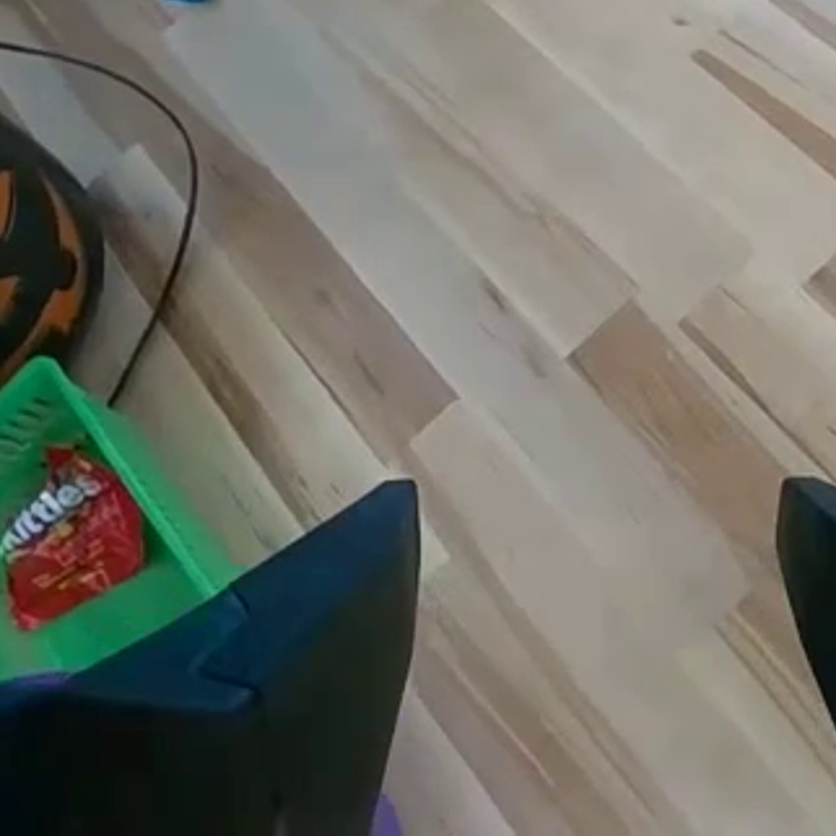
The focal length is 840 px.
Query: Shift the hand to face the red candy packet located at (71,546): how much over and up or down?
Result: Left 8.3in, down 5.6in
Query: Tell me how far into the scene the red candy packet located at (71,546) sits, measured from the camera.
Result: 14.3in
